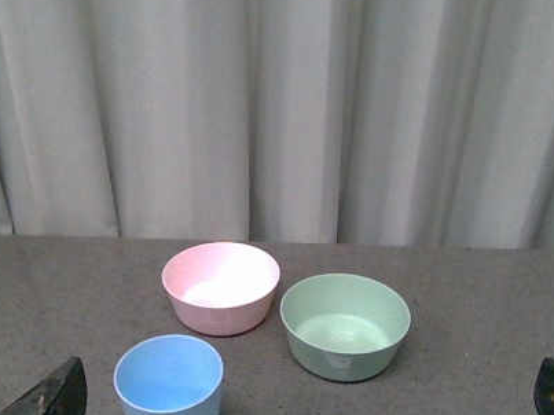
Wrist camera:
1. the depth at the spot at (x=231, y=140)?
652 millimeters
2. I need to know: is the spot at (x=125, y=14) over 1300 millimeters from the camera? (Y/N)
N
3. Does the spot at (x=532, y=52) appear closer to the camera than the spot at (x=476, y=177) in this picture? (Y/N)
Y
4. I'd like to know the distance between the spot at (x=532, y=52) and the spot at (x=231, y=140).
344 millimeters
5. For my depth test, please say which of the spot at (x=309, y=14) and the spot at (x=294, y=396) is the farther object.
the spot at (x=309, y=14)
6. Give the depth of the spot at (x=400, y=366) relative to the camera.
500 millimeters
